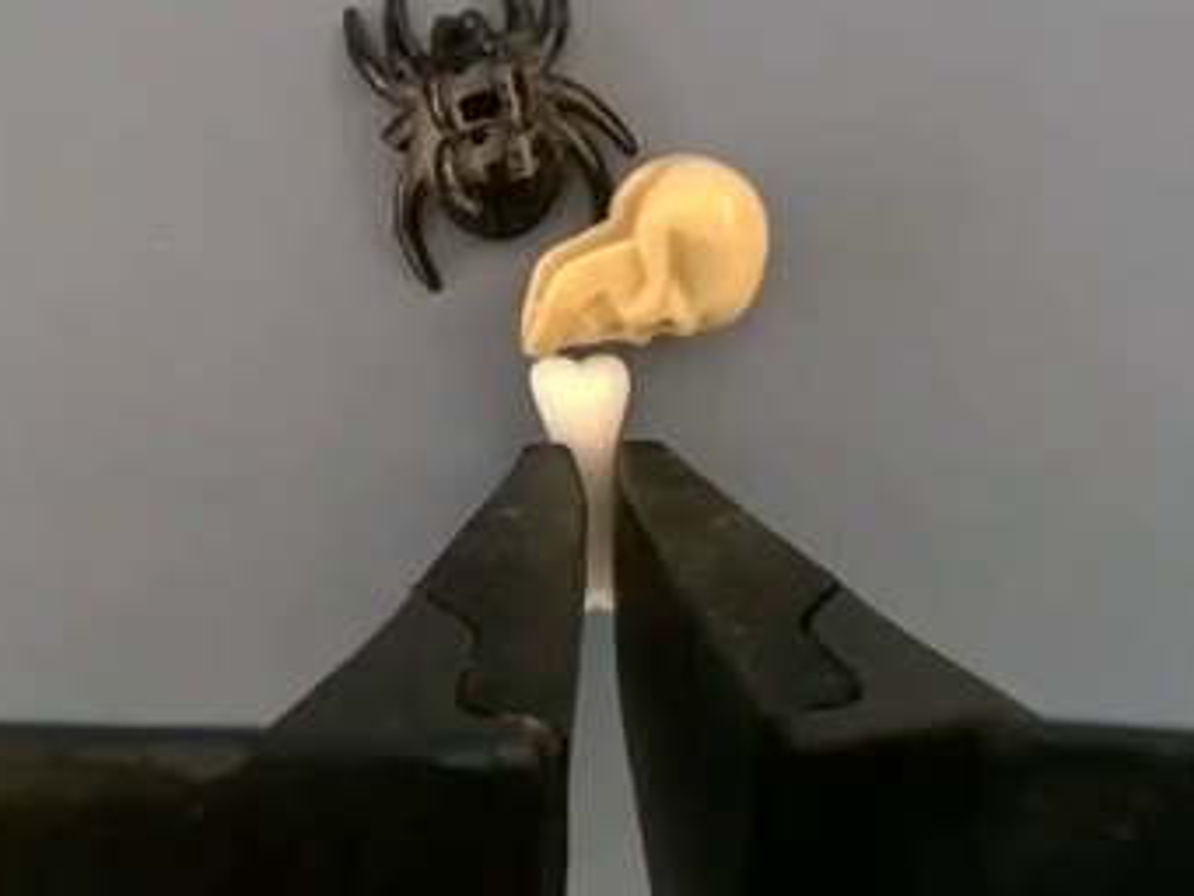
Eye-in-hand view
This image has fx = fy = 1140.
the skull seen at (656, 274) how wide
approximately 15 millimetres
